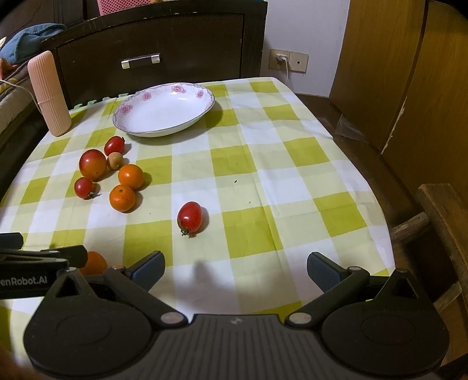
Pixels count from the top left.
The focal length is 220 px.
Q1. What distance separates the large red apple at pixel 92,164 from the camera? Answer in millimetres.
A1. 245 mm

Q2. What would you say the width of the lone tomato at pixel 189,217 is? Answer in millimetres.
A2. 27 mm

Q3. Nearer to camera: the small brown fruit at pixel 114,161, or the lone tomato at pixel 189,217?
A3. The lone tomato

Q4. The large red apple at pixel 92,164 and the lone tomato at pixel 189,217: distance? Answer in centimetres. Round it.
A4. 16 cm

